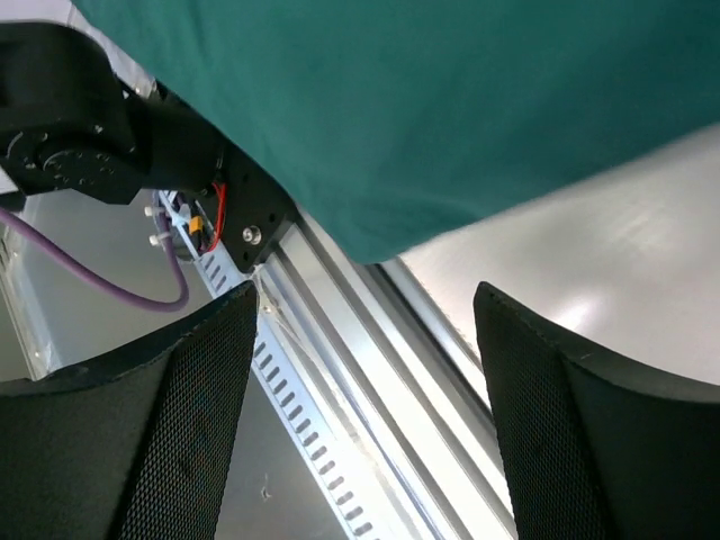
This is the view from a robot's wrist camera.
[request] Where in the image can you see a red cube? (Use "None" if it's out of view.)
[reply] None
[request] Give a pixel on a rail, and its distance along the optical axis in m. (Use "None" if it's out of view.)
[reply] [371, 371], 0.283 m
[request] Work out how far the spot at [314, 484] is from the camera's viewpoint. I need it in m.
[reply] Depth: 0.311 m.
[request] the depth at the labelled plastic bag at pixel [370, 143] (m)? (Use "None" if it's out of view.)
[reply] None
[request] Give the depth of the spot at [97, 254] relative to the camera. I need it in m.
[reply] 0.510 m from the camera.
